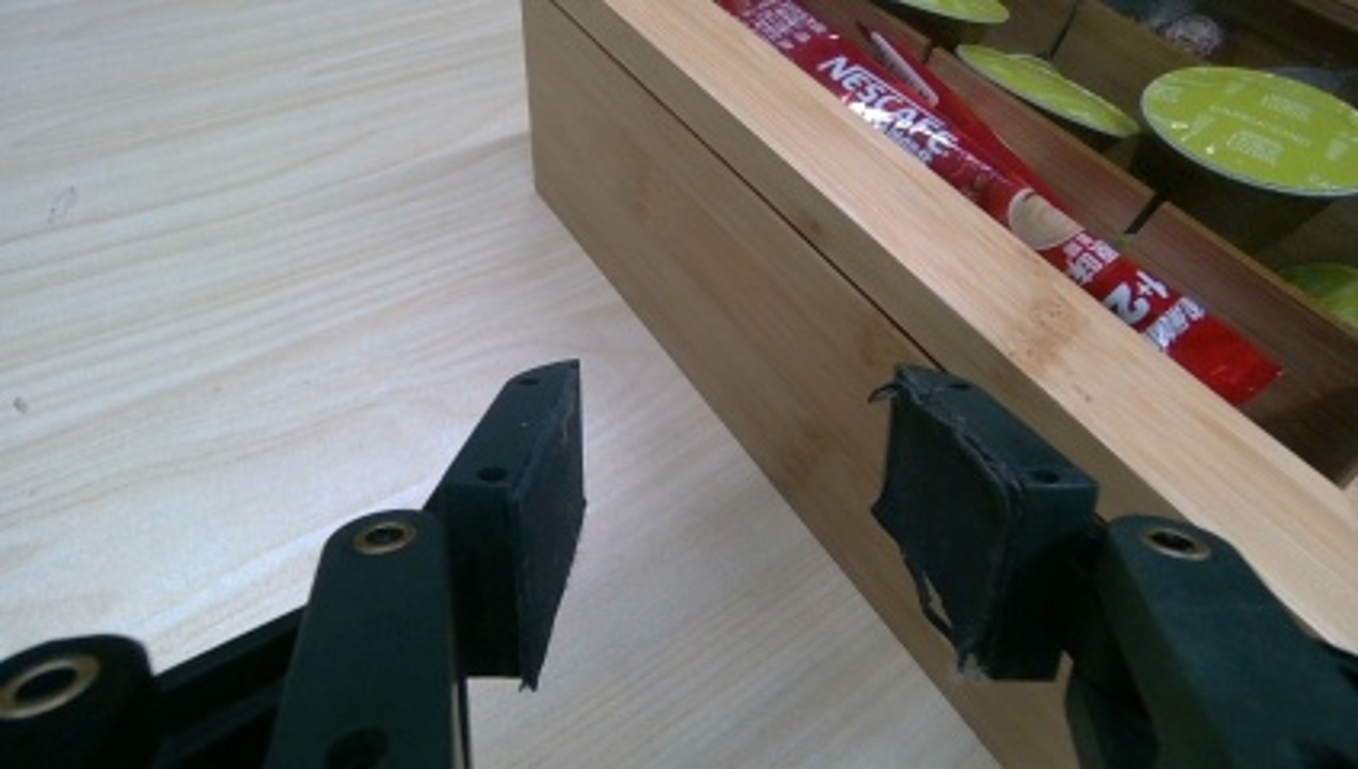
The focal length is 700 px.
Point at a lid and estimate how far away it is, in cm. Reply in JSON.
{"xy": [1020, 72], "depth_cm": 18.4}
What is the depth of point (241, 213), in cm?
22.7
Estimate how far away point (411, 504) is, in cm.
17.3
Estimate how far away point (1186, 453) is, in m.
0.10
